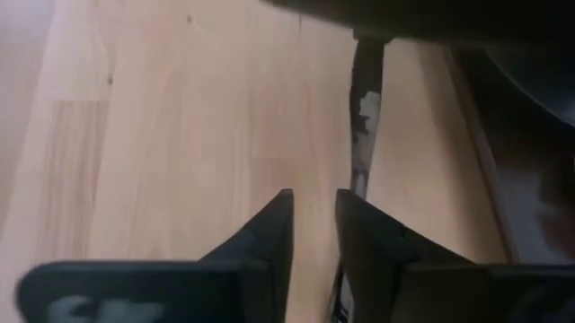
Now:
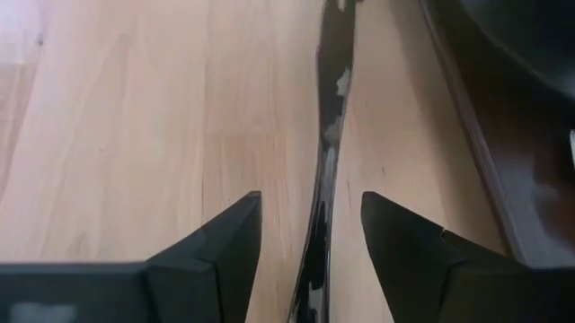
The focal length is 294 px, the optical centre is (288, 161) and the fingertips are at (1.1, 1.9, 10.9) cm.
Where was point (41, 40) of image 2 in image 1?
[111, 80]
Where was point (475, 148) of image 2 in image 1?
[485, 169]
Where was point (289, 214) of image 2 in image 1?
[324, 230]
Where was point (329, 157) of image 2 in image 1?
[359, 183]
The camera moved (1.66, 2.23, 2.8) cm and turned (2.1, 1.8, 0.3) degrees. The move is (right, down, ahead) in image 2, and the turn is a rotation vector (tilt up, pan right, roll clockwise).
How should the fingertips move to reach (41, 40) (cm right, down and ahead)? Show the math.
Same point in image 1: (111, 80)
Lens distortion: small
Corrected for the turn = (111, 80) rotated by (-2.1, -1.8, -0.3) degrees = (100, 91)
Shift in x = 100 − 41 = 59 px
Pixels from centre = 100 − 288 = -188 px
Depth = (focal length × move right − pixels from centre × move ahead) ÷ shift = (294 × 1.66 − (-188) × 2.8) ÷ 59 = (488.04 − (-526.4)) ÷ 59 = 1014.44 ÷ 59 = 17.2 cm
Right of the camera = (x − centre x) × depth ÷ focal length = (41 − 288) × 17.2 ÷ 294 = -14.5 cm
Down from the camera = (y − centre y) × depth ÷ focal length = (40 − 161) × 17.2 ÷ 294 = -7.1 cm
From the fingertips = (right, down, depth) − fingertips = (-14.5, -7.1, 17.2) − (1.1, 1.9, 10.9) = (-15.6, -9.0, 6.3) cm
Would the fingertips close on that exact spot? no
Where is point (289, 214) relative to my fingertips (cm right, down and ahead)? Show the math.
Same point in image 1: (324, 230)
Lens distortion: small
Corrected for the turn = (324, 230) rotated by (-2.1, -1.8, -0.3) degrees = (315, 241)
Shift in y = 241 − 214 = 27 px
Pixels from centre = 241 − 161 = 80 px
Depth = (focal length × move down − pixels from centre × move ahead) ÷ shift = (294 × 2.23 − 80 × 2.8) ÷ 27 = (655.62 − 224) ÷ 27 = 431.62 ÷ 27 = 16.0 cm
Right of the camera = (x − centre x) × depth ÷ focal length = (289 − 288) × 16.0 ÷ 294 = 0.1 cm
Down from the camera = (y − centre y) × depth ÷ focal length = (214 − 161) × 16.0 ÷ 294 = 2.9 cm
From the fingertips = (right, down, depth) − fingertips = (0.1, 2.9, 16.0) − (1.1, 1.9, 10.9) = (-1.0, 1.0, 5.1) cm
Would the fingertips close on that exact spot? no
